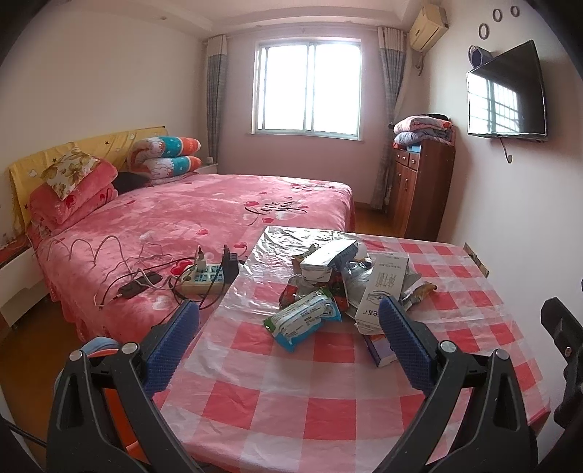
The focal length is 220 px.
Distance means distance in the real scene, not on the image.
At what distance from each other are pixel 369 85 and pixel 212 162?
2.281 metres

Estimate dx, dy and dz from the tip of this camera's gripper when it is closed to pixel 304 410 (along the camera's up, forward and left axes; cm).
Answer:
(-16.0, 6.5, -1.9)

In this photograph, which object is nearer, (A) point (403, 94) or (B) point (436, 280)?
(B) point (436, 280)

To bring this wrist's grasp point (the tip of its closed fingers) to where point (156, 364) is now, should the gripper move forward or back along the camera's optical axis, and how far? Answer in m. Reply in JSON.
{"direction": "back", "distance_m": 0.069}

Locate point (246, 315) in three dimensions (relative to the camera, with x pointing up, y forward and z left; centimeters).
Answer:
(-12.4, 33.8, 6.6)

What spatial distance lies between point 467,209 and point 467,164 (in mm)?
320

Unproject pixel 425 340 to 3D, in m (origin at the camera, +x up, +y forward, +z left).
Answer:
(-0.040, 0.068, -0.054)

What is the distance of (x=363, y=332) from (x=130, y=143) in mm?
2453

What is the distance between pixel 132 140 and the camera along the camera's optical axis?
5.617 ft

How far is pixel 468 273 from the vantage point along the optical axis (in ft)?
1.409

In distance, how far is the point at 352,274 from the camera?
1.311 ft

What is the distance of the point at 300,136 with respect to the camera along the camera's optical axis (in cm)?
261.5

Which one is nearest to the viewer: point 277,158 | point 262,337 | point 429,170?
point 262,337

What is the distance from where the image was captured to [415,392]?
198mm

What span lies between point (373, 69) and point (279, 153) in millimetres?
1664

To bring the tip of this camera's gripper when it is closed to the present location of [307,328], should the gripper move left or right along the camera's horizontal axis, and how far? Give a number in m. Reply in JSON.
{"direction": "right", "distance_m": 0.026}

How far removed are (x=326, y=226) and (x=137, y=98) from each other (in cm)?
240.8

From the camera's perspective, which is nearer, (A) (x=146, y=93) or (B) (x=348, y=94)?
(A) (x=146, y=93)

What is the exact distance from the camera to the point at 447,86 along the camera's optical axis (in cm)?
123.3

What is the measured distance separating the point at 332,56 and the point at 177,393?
319.7 cm

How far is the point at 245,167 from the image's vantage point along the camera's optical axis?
2.934 meters

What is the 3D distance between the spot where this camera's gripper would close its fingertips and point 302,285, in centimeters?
24.9

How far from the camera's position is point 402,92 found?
1939mm

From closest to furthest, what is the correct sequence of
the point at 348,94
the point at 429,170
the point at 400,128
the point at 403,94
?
the point at 429,170, the point at 400,128, the point at 403,94, the point at 348,94

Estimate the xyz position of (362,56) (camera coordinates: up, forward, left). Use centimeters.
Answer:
(219.8, 193.4, -90.5)

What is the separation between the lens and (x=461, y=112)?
3.567 ft

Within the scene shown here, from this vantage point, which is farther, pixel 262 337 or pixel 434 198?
pixel 434 198
